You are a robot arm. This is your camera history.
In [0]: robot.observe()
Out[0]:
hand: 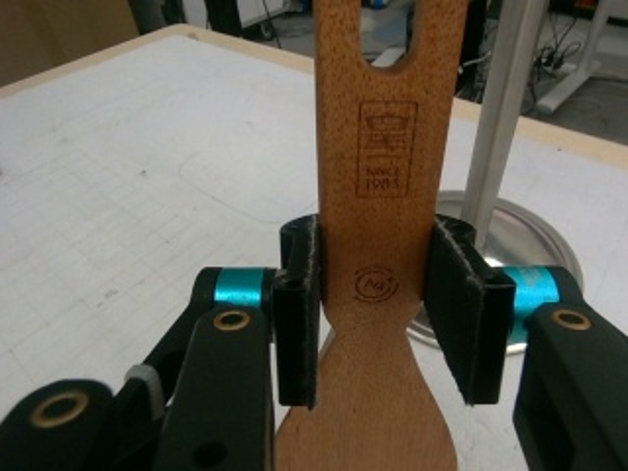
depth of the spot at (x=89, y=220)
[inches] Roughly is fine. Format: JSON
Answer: {"answer_in": 14}
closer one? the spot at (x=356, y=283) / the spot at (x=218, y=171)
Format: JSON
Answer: {"answer": "spot at (x=356, y=283)"}
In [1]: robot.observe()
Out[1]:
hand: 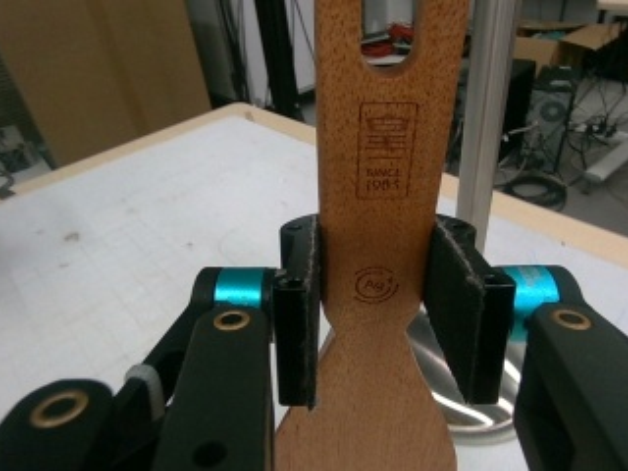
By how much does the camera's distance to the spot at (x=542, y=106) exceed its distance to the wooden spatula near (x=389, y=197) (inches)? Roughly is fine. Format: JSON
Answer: {"answer_in": 56}
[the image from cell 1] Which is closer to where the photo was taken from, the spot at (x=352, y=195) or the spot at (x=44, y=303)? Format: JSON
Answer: {"answer": "spot at (x=352, y=195)"}
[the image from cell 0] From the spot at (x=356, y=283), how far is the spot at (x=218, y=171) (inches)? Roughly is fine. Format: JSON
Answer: {"answer_in": 13}
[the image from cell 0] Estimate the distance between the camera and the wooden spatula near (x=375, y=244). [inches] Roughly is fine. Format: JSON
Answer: {"answer_in": 3}
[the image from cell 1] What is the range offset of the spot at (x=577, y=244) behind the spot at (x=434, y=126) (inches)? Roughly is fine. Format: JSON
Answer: {"answer_in": 12}
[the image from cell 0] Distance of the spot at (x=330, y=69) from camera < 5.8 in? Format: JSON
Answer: {"answer": true}
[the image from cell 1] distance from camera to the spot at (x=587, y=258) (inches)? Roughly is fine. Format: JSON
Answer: {"answer_in": 15}
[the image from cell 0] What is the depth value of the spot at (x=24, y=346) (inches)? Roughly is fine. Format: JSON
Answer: {"answer_in": 11}
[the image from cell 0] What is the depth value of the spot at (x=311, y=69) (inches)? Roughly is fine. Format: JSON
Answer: {"answer_in": 21}
